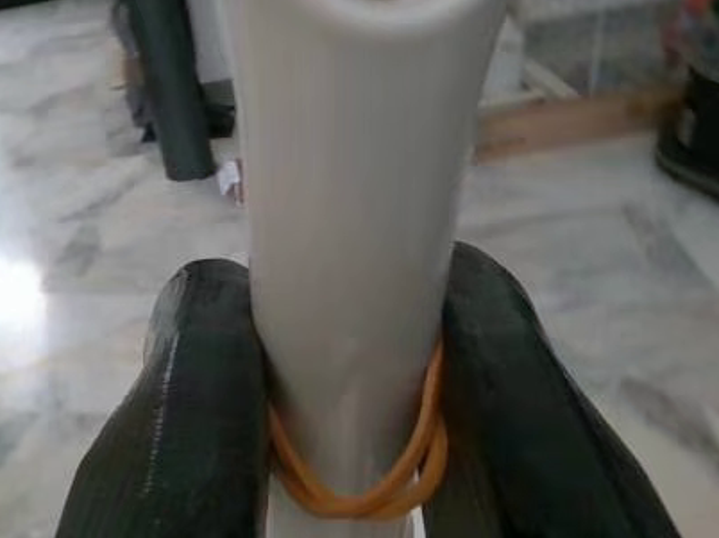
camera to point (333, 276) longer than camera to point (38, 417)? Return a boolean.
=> false
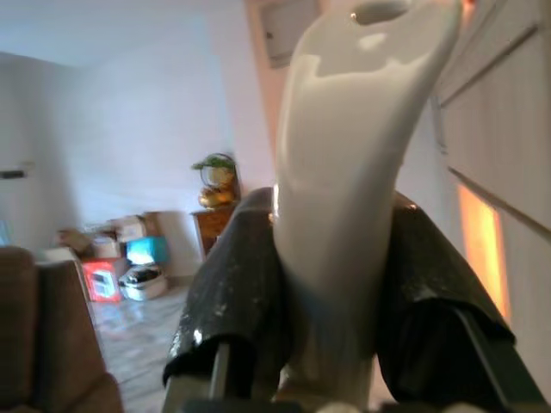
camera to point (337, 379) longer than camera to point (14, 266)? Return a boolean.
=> false
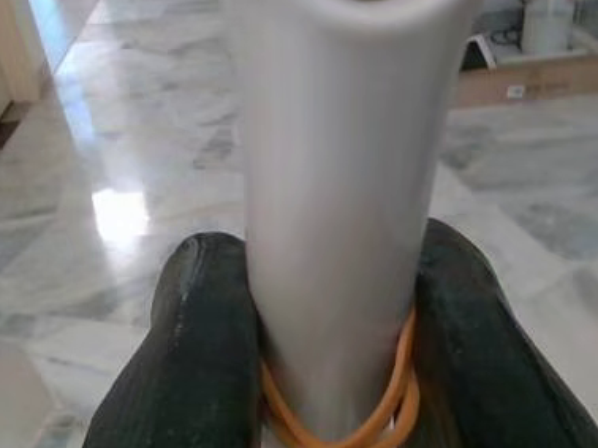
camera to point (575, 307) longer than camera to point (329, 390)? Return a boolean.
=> true
